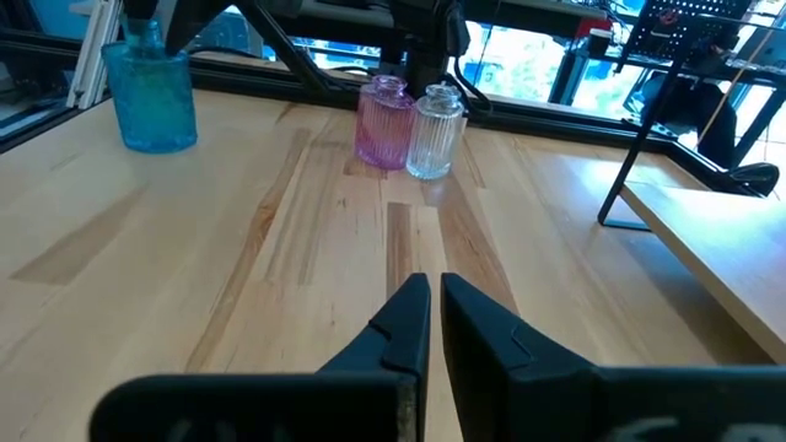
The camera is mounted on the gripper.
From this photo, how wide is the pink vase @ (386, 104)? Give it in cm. around 5.5cm
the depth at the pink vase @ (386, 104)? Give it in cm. around 37.7cm
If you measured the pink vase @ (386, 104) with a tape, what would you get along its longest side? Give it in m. around 0.088m
